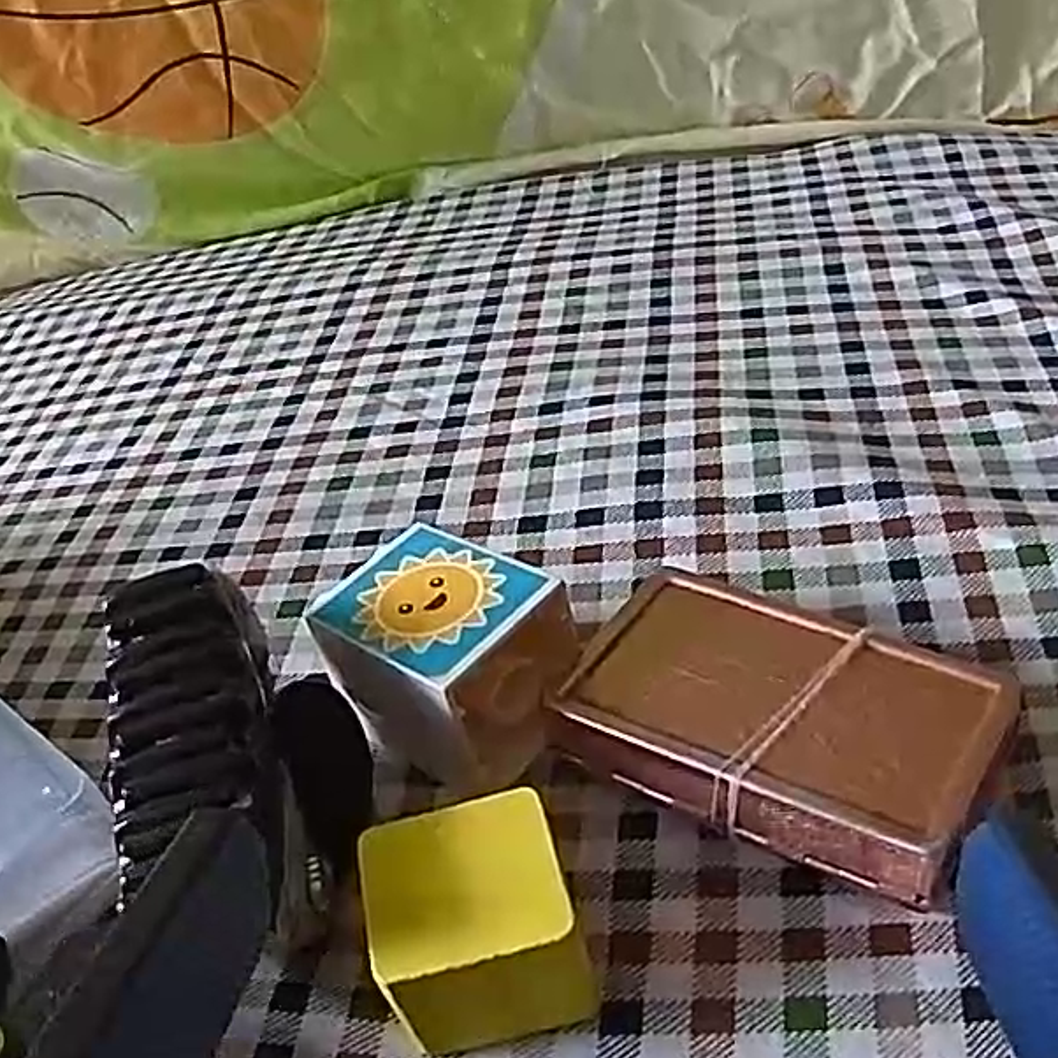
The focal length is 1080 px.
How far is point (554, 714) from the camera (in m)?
0.183
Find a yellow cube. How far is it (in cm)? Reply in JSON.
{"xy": [475, 948], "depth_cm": 13.9}
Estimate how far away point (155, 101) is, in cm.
38.5
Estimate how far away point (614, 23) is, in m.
0.384
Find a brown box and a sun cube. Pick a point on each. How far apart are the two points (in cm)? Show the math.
Brown box: at (846, 749), depth: about 16.5 cm
Sun cube: at (445, 638), depth: about 17.9 cm
Offset in the image plane: about 6.7 cm
Depth offset = 17.9 - 16.5 = 1.4 cm
Total distance = sqrt(offset in the image plane^2 + depth offset^2) = sqrt(6.7^2 + 1.4^2) = 6.8 cm
